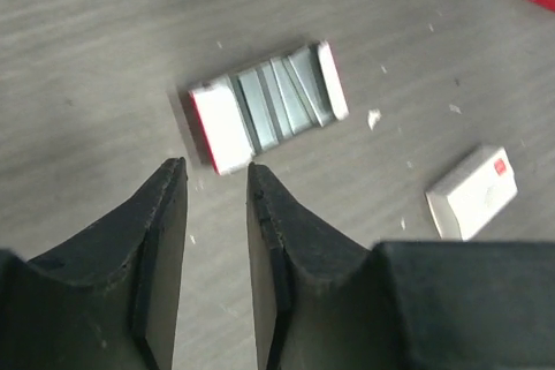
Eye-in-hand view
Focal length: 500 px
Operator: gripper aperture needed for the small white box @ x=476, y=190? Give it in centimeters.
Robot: 3.3 cm
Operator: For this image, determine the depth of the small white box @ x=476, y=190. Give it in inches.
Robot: 10.9 in
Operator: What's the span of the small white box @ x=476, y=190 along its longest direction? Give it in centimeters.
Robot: 5.7 cm
